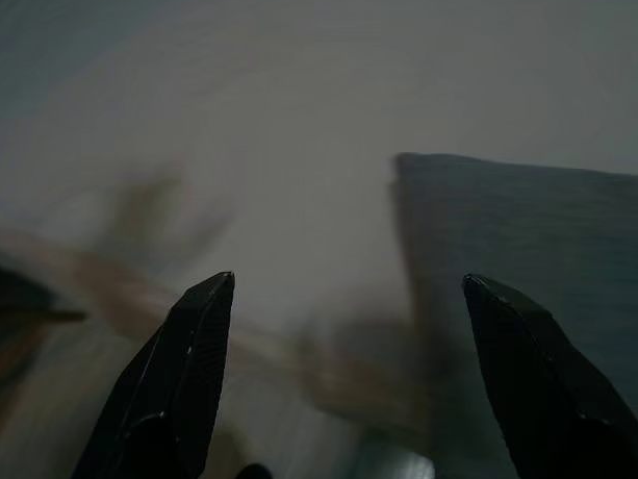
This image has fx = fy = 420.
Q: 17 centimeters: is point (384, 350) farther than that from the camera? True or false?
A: True
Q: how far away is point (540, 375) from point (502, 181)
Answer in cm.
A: 20.4 centimeters
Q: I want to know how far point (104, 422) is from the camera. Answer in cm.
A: 6.6 centimeters
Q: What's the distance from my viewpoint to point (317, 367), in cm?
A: 36.1 centimeters
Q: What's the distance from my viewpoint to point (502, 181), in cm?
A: 25.9 centimeters
